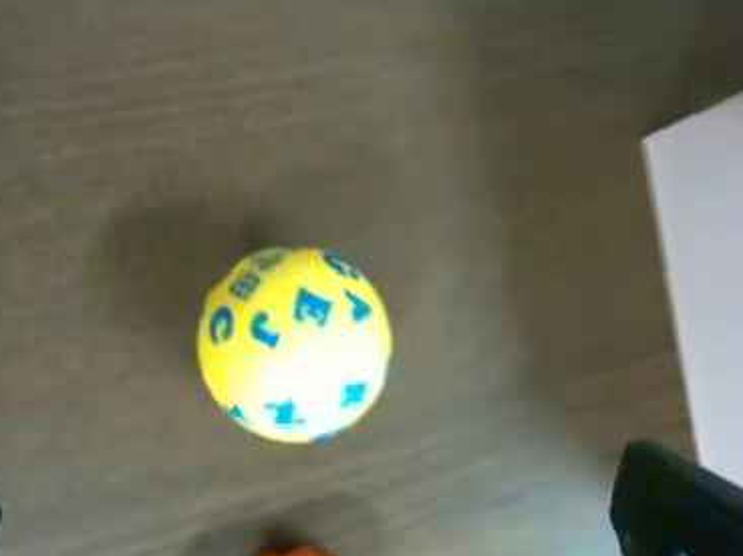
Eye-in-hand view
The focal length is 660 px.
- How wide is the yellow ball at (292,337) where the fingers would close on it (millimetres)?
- It measures about 63mm.
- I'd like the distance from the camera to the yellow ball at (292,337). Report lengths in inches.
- About 7.8in from the camera.
